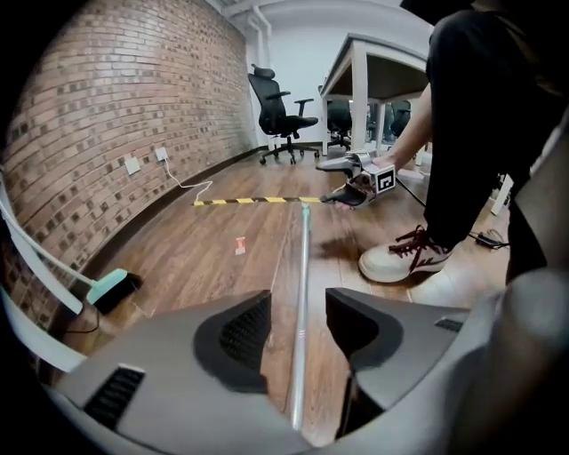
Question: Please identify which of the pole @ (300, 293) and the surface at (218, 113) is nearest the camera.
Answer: The pole @ (300, 293).

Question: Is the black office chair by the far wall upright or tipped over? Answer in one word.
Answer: Upright

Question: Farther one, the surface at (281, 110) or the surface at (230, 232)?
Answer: The surface at (281, 110).

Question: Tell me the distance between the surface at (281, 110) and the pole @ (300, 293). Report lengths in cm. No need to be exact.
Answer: ~171cm.

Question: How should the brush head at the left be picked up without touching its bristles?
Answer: By its handle.

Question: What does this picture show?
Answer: A gripper's view of a wooden-floored office with a brick wall, where a person's hand is near the floor holding a device with a square black-and-white marker.

